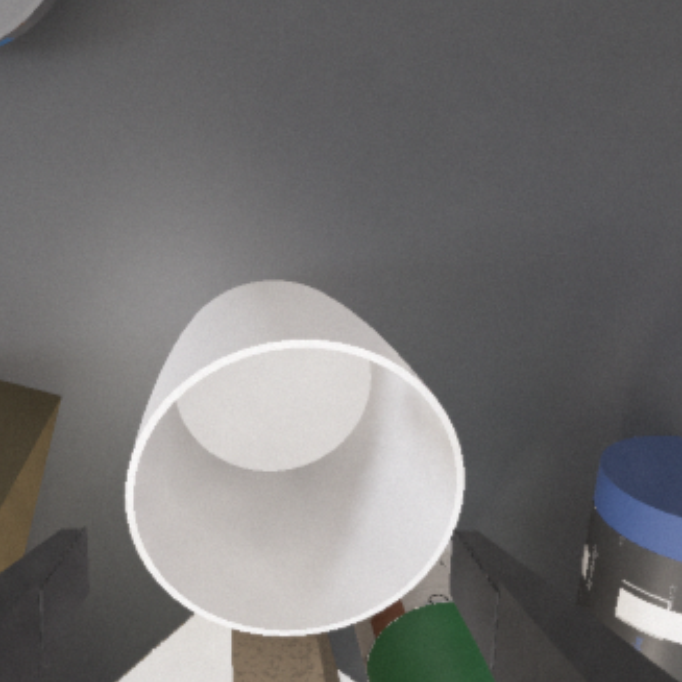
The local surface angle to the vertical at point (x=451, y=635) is 27°.
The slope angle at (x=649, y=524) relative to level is 60°.
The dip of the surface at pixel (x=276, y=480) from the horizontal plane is 81°.
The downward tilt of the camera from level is 69°.
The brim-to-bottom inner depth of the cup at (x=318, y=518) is 3 inches.
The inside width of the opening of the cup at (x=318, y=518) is 3 inches.
